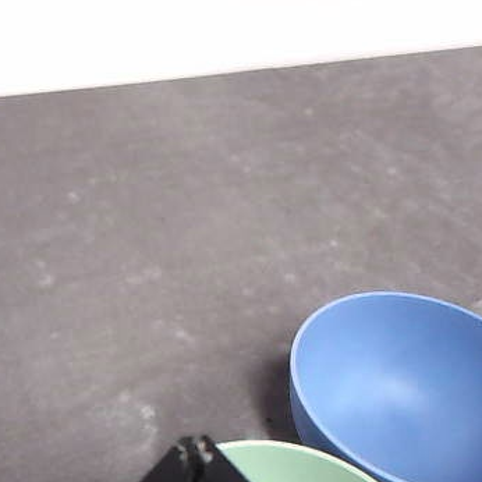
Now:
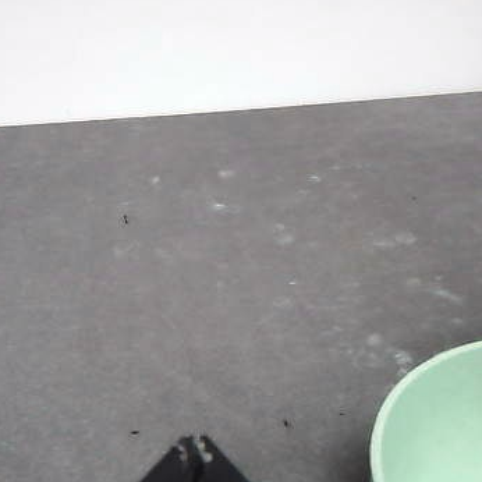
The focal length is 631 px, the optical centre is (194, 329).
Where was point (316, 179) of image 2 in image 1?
[74, 197]
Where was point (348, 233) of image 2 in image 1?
[104, 268]
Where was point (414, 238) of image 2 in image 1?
[160, 271]
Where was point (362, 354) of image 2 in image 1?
[115, 414]
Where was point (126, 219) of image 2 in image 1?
out of view
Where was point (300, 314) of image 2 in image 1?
[60, 373]
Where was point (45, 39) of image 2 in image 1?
out of view
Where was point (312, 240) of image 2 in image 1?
[71, 279]
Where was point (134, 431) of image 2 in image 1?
out of view
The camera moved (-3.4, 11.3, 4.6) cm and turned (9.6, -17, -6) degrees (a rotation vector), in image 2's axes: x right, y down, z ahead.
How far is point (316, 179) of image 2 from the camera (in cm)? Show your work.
Same point in image 1: (74, 197)
Lens distortion: small
Without the rotation = (74, 197) rotated by (-9.6, 17, 6) degrees = (272, 304)
Shift in y = 304 - 179 = 125 px
Pixels from centre = 304 - 329 = -25 px
Depth = (focal length * move down - pixels from centre * move ahead) / shift = (631 * 11.3 - (-25) * 4.6) / 125 = (7130.3 - (-115)) / 125 = 7245.3 / 125 = 58.0 cm
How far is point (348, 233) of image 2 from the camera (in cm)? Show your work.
Same point in image 1: (104, 268)
Lens distortion: small
Without the rotation = (104, 268) rotated by (-9.6, 17, 6) degrees = (294, 375)
Shift in y = 375 - 233 = 142 px
Pixels from centre = 375 - 329 = 46 px
Depth = (focal length * move down - pixels from centre * move ahead) / shift = (631 * 11.3 - 46 * 4.6) / 142 = (7130.3 - 211.6) / 142 = 6918.7 / 142 = 48.7 cm
